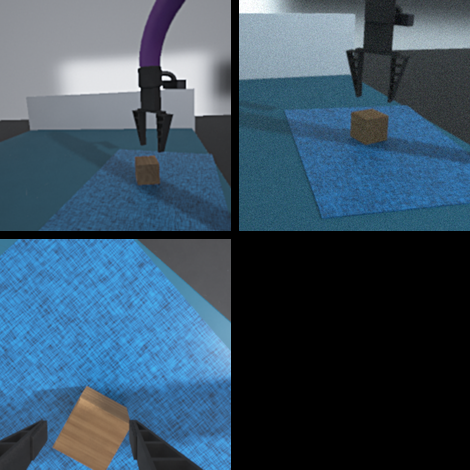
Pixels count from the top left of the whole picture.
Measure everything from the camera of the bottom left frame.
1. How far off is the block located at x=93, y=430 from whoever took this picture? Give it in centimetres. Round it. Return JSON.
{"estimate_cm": 16}
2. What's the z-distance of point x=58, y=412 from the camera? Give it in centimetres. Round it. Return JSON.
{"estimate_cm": 21}
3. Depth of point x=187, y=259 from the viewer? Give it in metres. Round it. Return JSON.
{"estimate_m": 0.84}
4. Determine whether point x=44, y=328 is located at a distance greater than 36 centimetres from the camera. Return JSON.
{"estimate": false}
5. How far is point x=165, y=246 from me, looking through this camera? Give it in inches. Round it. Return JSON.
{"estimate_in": 33}
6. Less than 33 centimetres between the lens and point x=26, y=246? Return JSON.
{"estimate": true}
